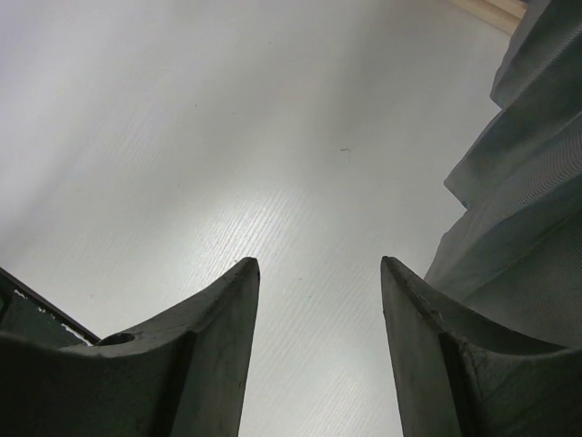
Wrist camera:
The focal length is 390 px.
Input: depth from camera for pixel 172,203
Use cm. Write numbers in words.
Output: Forty-three centimetres
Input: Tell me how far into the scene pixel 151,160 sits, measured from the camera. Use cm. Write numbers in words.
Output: Forty-four centimetres
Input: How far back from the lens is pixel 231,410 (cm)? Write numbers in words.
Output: Eleven centimetres
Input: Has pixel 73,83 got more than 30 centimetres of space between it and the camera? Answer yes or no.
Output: Yes
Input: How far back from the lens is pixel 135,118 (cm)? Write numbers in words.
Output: Forty-four centimetres
